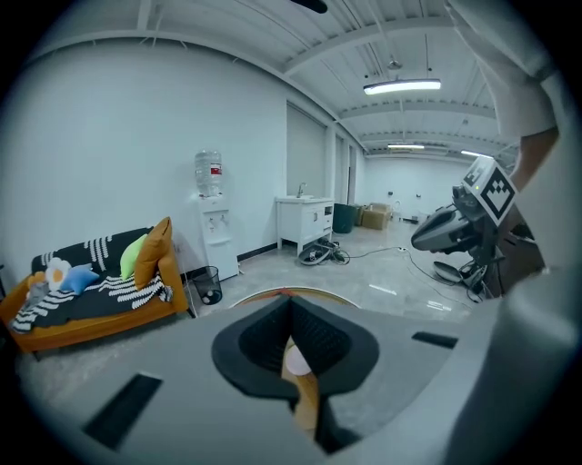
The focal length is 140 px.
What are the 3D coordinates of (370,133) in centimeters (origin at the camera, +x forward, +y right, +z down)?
(375.6, 276.0, -335.2)

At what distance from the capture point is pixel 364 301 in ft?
3.509

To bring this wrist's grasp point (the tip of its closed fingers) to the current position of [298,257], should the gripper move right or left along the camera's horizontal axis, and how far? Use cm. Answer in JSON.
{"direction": "right", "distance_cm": 9.9}

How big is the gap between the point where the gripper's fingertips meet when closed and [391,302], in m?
1.403

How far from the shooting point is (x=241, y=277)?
144.6 cm

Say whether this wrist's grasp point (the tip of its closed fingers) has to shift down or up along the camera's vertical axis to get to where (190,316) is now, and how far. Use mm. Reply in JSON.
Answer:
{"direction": "down", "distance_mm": 639}

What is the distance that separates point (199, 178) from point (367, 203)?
6.489 m

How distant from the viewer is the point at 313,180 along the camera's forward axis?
9.790 ft

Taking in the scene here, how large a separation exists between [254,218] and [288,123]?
1848 millimetres

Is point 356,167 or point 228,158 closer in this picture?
point 228,158

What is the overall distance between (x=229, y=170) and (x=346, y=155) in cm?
390.6

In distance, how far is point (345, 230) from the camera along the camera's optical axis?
3.012m

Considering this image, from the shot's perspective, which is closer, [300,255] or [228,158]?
[228,158]

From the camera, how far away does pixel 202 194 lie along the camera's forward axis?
1.143 meters

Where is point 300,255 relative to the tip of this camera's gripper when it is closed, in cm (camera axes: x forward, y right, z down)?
(169.5, 12.5, 28.1)

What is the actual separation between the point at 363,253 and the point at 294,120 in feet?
8.874

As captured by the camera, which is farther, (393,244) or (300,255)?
(393,244)

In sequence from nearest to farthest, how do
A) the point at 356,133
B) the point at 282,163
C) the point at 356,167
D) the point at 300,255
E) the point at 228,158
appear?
the point at 228,158 < the point at 300,255 < the point at 282,163 < the point at 356,133 < the point at 356,167

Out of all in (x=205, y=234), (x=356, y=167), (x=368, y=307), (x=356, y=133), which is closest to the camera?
(x=368, y=307)

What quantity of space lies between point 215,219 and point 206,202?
173mm

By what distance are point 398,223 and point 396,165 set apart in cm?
257.5

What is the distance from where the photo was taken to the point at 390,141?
11.626ft

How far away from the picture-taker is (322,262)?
1802 millimetres

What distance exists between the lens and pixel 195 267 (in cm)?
134.1

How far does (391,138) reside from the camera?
337.9 cm

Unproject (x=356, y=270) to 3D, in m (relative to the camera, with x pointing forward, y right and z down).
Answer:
(1.574, 0.812, 0.492)

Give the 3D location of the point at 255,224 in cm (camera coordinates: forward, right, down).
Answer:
(186.1, -49.1, -8.3)
